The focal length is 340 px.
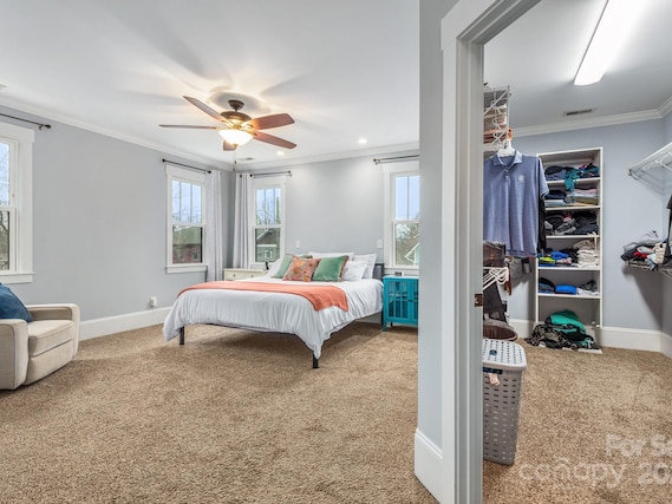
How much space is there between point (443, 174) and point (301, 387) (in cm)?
200

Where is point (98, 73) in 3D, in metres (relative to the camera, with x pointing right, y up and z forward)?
(-1.96, 1.48, 2.92)

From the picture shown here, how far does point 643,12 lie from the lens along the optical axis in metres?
1.94

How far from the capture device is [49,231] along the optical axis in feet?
12.6

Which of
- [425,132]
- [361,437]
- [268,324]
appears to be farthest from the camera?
[268,324]

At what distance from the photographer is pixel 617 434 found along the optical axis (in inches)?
75.7

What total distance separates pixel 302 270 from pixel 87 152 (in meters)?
2.87

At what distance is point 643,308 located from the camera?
3.46 m

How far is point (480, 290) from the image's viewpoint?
1366mm

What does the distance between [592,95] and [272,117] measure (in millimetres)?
2935

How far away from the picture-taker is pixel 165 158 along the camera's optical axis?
500 centimetres

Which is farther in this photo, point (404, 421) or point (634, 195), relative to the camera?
point (634, 195)

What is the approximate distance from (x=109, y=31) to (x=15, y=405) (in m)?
2.61

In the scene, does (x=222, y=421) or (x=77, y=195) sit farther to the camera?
(x=77, y=195)

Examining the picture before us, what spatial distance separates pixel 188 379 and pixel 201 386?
0.22m

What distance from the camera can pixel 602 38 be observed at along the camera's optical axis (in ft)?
7.20

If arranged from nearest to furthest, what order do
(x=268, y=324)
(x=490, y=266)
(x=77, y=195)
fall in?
(x=490, y=266) → (x=268, y=324) → (x=77, y=195)

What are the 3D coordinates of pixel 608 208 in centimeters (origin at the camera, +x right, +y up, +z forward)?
(293, 47, 356)

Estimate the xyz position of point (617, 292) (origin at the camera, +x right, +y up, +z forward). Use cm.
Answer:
(301, -43, 355)

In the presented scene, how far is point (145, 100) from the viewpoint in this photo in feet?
11.3

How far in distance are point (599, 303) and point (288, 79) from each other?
12.7ft

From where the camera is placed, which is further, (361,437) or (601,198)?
(601,198)

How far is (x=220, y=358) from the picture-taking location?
3375 millimetres
